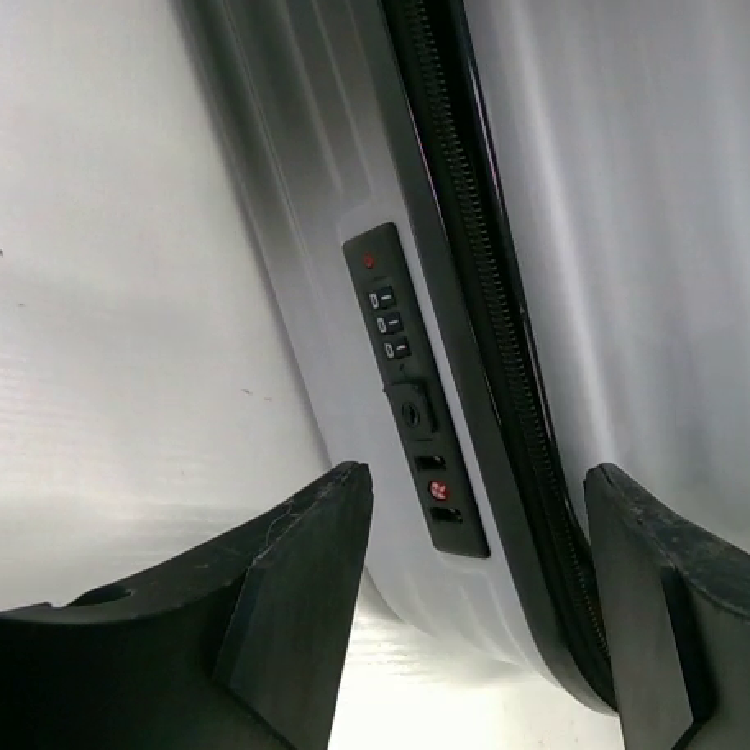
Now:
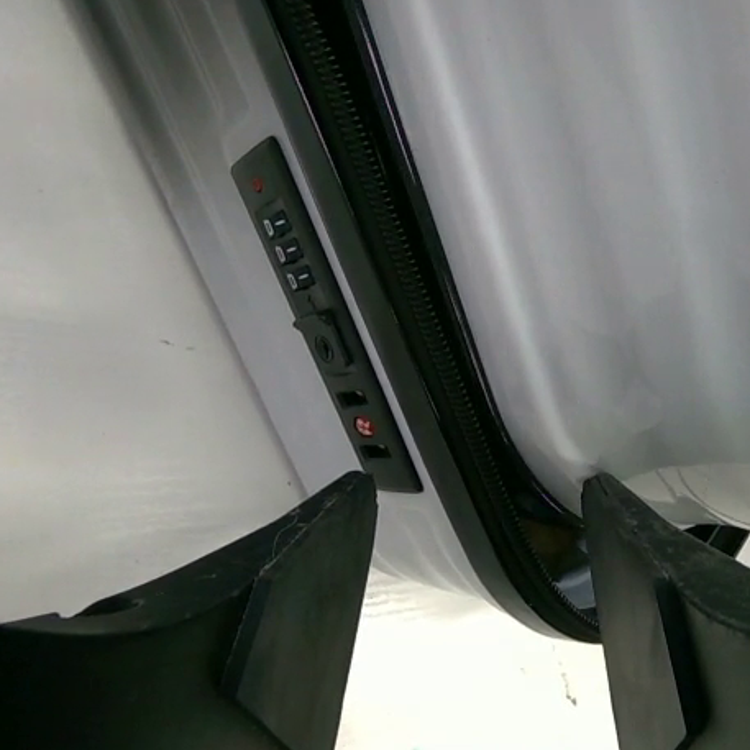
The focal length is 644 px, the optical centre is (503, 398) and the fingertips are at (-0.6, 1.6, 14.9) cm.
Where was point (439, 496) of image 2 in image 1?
[506, 558]
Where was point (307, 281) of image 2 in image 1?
[404, 352]
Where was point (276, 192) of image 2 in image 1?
[387, 271]
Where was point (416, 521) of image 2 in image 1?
[476, 584]
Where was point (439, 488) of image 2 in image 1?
[507, 550]
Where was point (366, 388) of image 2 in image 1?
[447, 454]
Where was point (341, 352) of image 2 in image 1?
[428, 419]
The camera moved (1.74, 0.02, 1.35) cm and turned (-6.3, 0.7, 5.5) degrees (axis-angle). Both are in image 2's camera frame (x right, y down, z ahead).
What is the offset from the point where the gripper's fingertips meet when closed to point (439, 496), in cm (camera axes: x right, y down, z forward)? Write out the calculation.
In image 1: (506, 558)
Lens distortion: small
With the camera's turn undone = (506, 558) rotated by (6.3, -0.7, -5.5) degrees = (510, 484)
Disparity in x = 510 - 439 = 71 px
Pixels from centre = 510 - 503 = 7 px
Depth = (focal length * move right - pixels from centre * move ahead) / disparity = (644 * 1.74 - 7 * 1.35) / 71 = (1120.56 - 9.45) / 71 = 1111.11 / 71 = 15.6 cm
Right of the camera = (x - centre x) * depth / focal length = (439 - 503) * 15.6 / 644 = -1.6 cm
Down from the camera = (y - centre y) * depth / focal length = (496 - 398) * 15.6 / 644 = 2.4 cm
From the fingertips = (right, down, depth) - fingertips = (-1.6, 2.4, 15.6) - (-0.6, 1.6, 14.9) = (-1.0, 0.8, 0.7) cm
Between the fingers? yes
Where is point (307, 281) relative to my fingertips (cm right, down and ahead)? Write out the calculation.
In image 1: (404, 352)
Lens distortion: small
With the camera's turn undone = (404, 352) rotated by (6.3, -0.7, -5.5) degrees = (387, 290)
Disparity in x = 387 - 307 = 80 px
Pixels from centre = 387 - 503 = -116 px
Depth = (focal length * move right - pixels from centre * move ahead) / disparity = (644 * 1.74 - (-116) * 1.35) / 80 = (1120.56 - (-156.6)) / 80 = 1277.16 / 80 = 16.0 cm
Right of the camera = (x - centre x) * depth / focal length = (307 - 503) * 16.0 / 644 = -4.9 cm
Down from the camera = (y - centre y) * depth / focal length = (281 - 398) * 16.0 / 644 = -2.9 cm
From the fingertips = (right, down, depth) - fingertips = (-4.9, -2.9, 16.0) - (-0.6, 1.6, 14.9) = (-4.3, -4.5, 1.1) cm
Between the fingers? no
